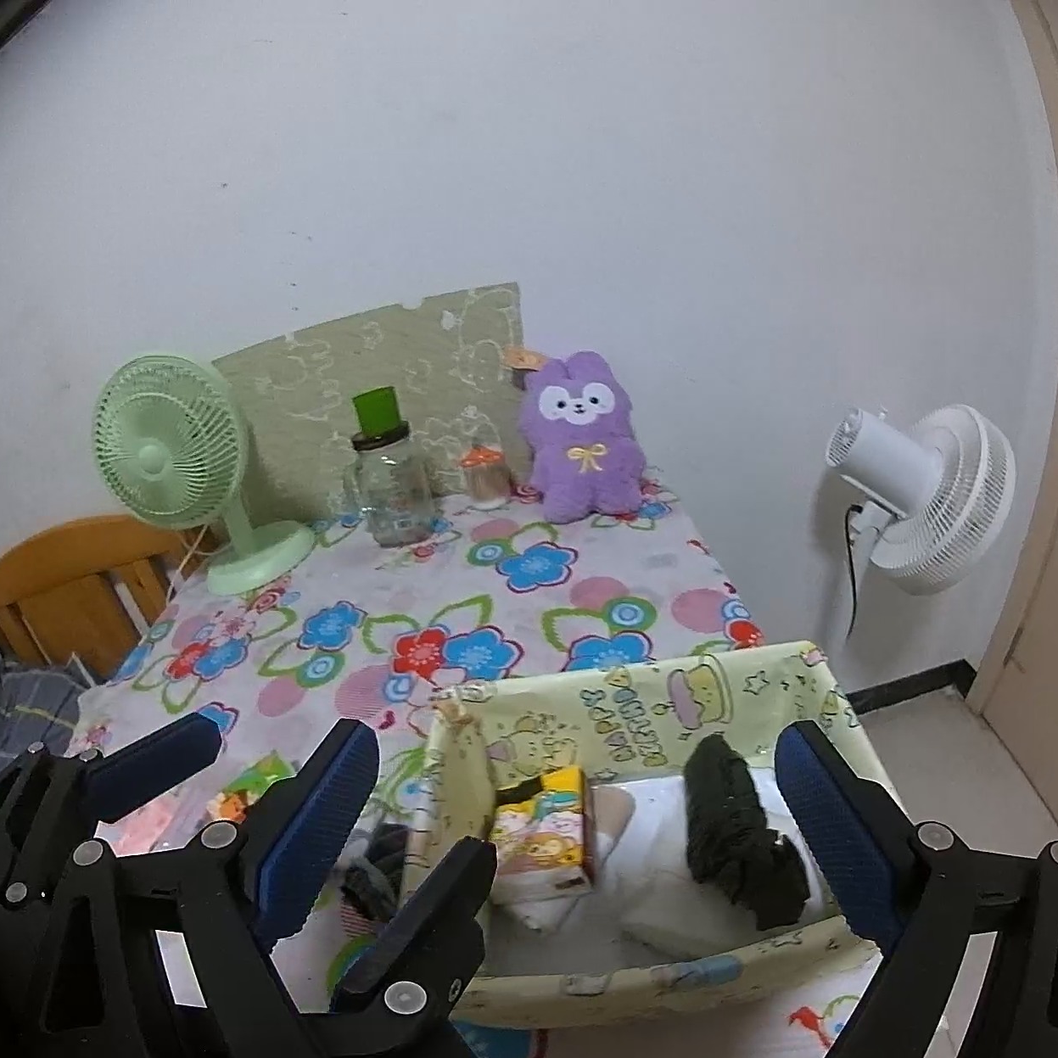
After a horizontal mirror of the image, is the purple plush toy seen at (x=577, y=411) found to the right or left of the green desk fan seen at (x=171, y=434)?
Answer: left
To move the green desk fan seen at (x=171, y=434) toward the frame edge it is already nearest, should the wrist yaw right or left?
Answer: right
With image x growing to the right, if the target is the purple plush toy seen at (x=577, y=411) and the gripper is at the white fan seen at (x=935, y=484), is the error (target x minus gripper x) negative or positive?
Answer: negative
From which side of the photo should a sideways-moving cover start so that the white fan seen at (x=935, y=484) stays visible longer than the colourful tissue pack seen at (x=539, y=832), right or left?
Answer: left
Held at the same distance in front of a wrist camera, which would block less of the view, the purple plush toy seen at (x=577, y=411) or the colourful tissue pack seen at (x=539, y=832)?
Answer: the colourful tissue pack
